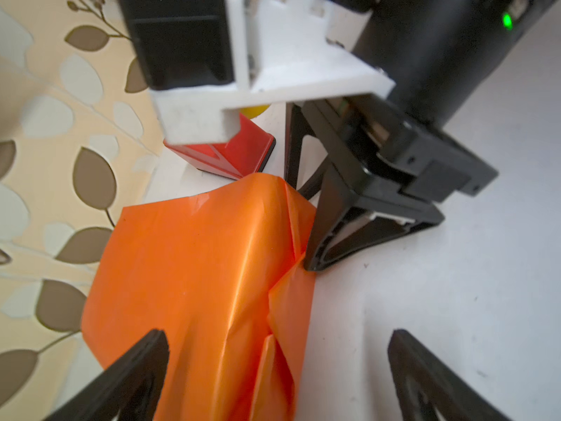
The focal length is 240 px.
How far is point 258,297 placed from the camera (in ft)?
0.419

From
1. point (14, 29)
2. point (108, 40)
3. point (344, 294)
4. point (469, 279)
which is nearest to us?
point (469, 279)

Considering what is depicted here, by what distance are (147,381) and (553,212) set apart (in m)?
0.198

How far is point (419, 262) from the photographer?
14.8 centimetres

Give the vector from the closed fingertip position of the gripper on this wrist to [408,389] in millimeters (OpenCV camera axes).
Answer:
(46, 8, -12)

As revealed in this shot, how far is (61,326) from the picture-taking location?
0.418 metres

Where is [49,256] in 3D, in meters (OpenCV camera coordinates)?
(-0.407, 0.076, 0.411)

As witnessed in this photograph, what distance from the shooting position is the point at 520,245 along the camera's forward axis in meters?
0.123

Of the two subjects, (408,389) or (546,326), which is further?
(546,326)

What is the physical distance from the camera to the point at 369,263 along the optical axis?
0.549ft

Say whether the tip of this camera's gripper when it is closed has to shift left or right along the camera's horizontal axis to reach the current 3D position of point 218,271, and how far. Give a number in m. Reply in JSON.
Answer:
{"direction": "left", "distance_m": 0.034}

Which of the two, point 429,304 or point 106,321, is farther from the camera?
point 106,321

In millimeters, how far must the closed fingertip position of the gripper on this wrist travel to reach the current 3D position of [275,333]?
41

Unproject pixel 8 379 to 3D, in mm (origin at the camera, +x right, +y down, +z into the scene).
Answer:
(-432, 249, 368)

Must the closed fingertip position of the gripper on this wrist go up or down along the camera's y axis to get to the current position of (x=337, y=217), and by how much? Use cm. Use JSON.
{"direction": "up", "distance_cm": 4.8}

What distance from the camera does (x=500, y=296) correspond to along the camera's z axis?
0.121 meters

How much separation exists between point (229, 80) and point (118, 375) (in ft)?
0.292

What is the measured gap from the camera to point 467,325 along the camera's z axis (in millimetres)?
124

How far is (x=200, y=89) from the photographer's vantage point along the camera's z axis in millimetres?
73

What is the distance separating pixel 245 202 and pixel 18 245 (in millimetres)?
478

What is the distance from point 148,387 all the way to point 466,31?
167mm

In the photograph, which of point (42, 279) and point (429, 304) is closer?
point (429, 304)

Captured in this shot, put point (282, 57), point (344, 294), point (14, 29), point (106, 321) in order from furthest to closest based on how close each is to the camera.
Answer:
1. point (14, 29)
2. point (106, 321)
3. point (344, 294)
4. point (282, 57)

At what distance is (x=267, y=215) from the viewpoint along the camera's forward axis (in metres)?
0.140

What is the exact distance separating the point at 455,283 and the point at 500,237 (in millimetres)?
33

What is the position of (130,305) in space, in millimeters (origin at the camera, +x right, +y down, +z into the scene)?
(-120, 71, 187)

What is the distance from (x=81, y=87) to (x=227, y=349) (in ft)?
1.929
